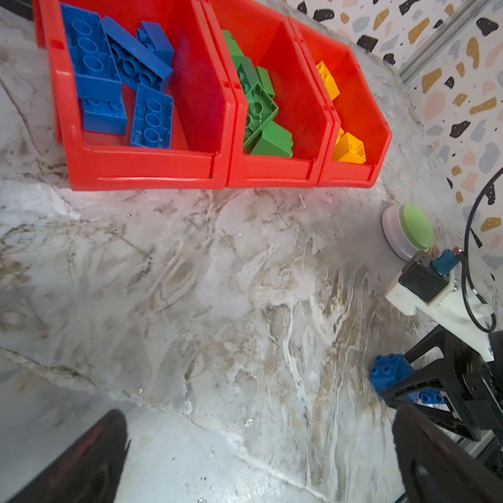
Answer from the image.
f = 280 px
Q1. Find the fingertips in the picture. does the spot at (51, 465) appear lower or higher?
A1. Lower

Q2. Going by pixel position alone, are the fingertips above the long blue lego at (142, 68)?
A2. No

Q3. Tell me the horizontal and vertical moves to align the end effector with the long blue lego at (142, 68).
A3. Left by 10.1 cm; up by 12.2 cm

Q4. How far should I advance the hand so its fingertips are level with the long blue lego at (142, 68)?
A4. Roughly 24.1 cm

